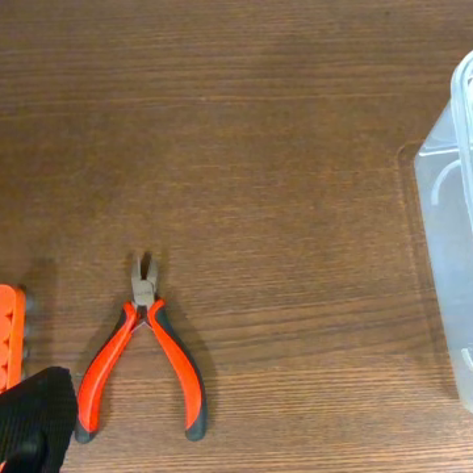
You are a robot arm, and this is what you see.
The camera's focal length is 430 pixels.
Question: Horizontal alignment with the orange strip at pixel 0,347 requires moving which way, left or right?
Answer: left

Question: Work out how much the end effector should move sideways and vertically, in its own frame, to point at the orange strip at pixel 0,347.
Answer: left 0.158 m and down 0.089 m

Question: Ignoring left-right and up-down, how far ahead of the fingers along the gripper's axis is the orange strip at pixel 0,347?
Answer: about 0.116 m

